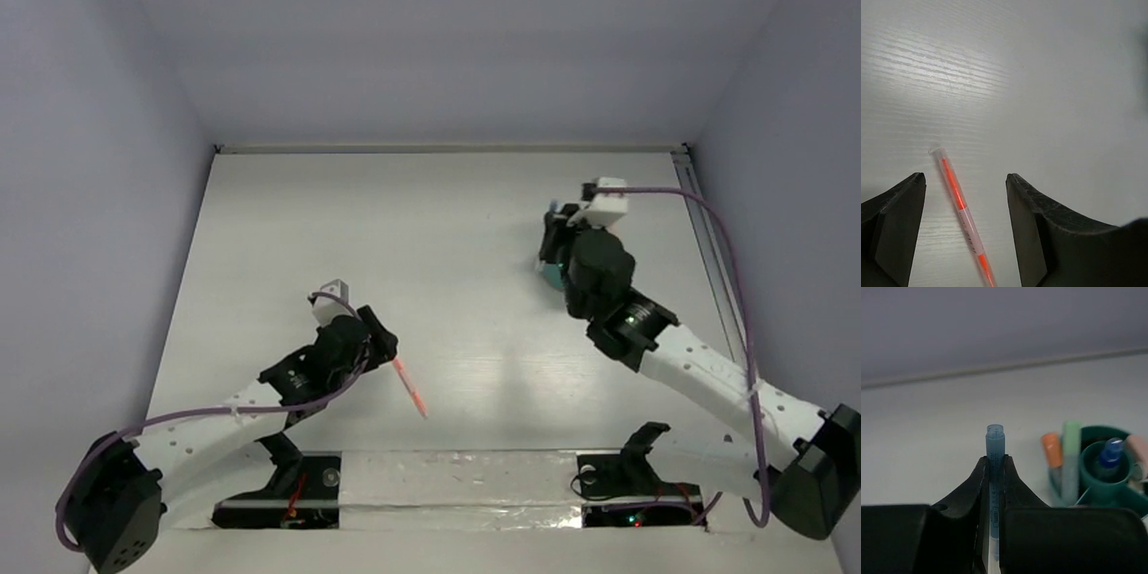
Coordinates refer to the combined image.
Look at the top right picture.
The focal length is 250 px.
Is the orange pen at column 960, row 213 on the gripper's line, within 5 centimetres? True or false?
False
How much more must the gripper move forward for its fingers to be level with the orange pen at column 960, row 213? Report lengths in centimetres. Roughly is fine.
1 centimetre
